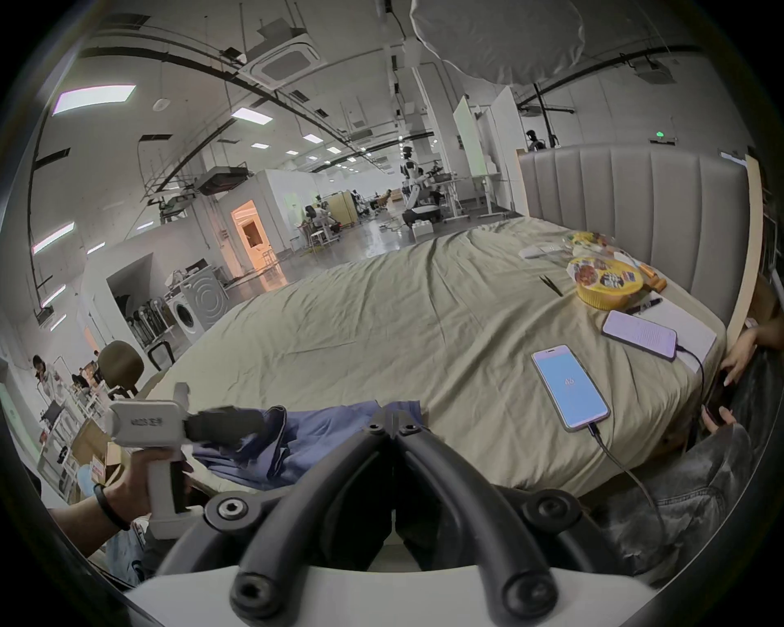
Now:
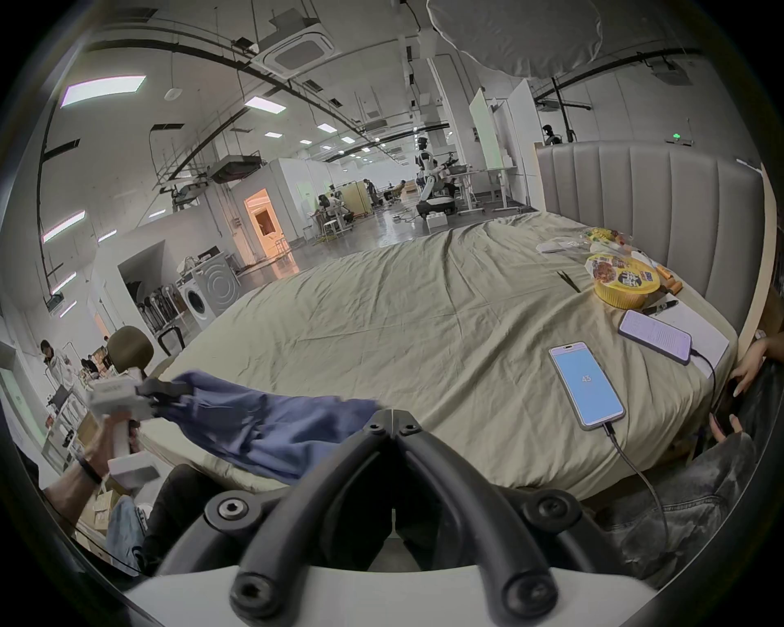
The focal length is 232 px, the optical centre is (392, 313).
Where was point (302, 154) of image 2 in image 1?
[288, 164]
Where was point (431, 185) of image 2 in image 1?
[416, 194]
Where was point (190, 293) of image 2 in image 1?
[178, 306]
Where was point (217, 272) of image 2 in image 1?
[205, 285]
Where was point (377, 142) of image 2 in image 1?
[363, 152]
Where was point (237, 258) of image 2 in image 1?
[225, 271]
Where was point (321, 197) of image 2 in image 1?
[308, 208]
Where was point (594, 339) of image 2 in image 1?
[577, 341]
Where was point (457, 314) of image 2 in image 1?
[440, 323]
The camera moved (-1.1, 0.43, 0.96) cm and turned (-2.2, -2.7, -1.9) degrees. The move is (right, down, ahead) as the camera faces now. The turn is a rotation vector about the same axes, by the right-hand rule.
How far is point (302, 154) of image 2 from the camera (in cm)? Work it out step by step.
Match in image 1: (288, 164)
Lens distortion: too large to triangulate
Depth ~ 639.1 cm
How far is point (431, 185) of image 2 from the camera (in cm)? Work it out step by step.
Match in image 1: (416, 194)
Lens distortion: too large to triangulate
Depth ~ 381.0 cm
